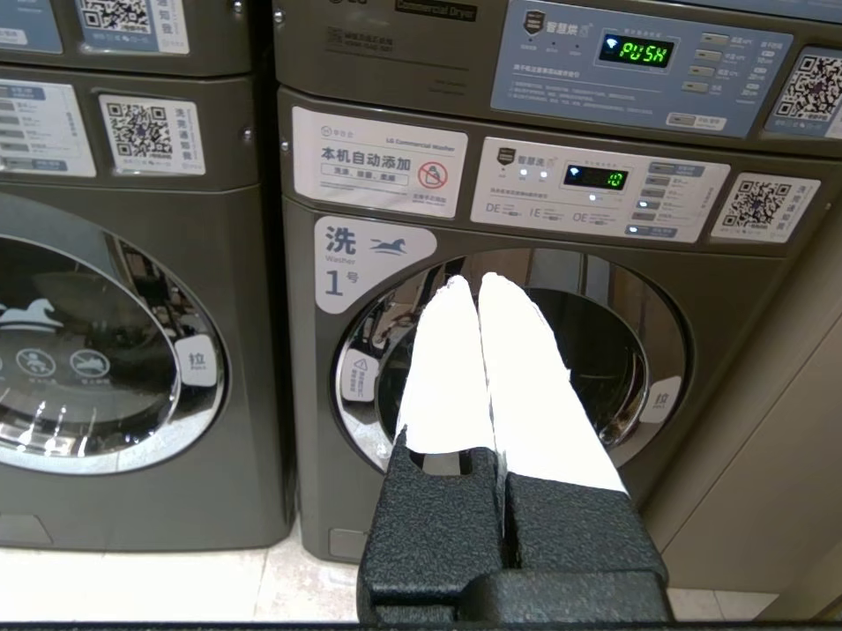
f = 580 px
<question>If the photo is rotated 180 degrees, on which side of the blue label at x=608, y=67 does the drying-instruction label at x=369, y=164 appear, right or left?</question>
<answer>right</answer>
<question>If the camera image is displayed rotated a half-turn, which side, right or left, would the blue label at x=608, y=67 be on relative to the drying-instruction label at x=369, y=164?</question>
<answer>left</answer>
